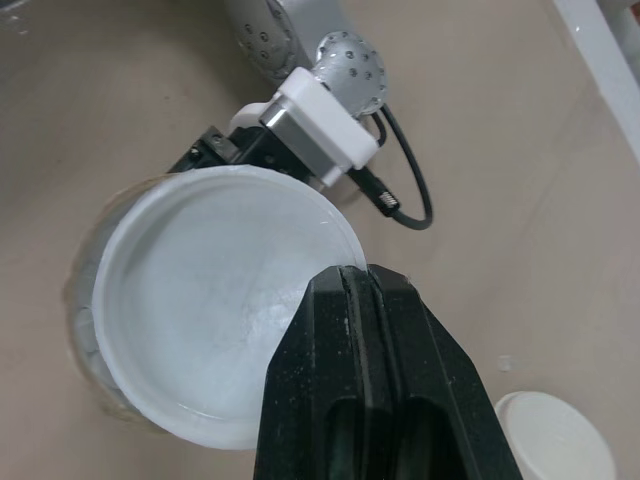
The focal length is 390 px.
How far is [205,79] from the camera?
0.252m

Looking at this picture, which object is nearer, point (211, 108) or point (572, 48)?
point (211, 108)

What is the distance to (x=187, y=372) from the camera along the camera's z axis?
93 mm

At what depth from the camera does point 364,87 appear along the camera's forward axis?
0.227 m

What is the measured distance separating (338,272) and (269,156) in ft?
0.340

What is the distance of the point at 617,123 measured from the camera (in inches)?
20.40

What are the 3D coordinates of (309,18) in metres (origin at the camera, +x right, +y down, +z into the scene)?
(-0.008, -0.123, 0.221)

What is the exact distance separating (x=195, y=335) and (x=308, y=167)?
0.095 meters

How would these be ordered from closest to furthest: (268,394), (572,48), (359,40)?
(268,394)
(359,40)
(572,48)

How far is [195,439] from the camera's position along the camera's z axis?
0.284 feet

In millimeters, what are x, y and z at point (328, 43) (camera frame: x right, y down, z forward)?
(3, -110, 223)

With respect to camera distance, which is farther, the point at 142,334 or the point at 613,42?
the point at 613,42

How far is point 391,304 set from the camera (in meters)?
0.073

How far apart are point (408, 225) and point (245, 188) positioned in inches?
5.66

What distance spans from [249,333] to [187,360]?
0.052 feet

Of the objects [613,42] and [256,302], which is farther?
[613,42]

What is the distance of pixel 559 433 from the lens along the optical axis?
0.336 m

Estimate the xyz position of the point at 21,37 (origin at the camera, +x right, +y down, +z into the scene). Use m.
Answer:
(-0.160, -0.106, 0.207)

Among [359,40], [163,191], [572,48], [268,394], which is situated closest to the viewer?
[268,394]

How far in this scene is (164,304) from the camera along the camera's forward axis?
93 millimetres

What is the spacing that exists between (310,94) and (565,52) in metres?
0.466

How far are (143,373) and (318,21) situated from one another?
0.685 ft

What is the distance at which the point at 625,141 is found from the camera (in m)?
0.523
